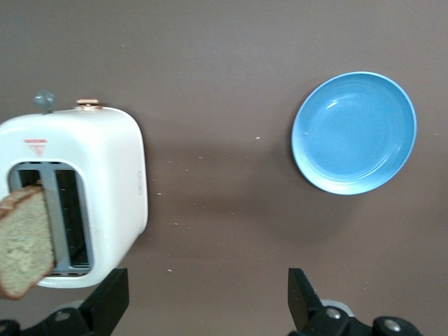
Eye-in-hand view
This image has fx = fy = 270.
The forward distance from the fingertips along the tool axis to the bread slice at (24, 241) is 12.8 centimeters.
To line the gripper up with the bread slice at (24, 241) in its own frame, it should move 21.1 centimeters to the left and 2.6 centimeters down.
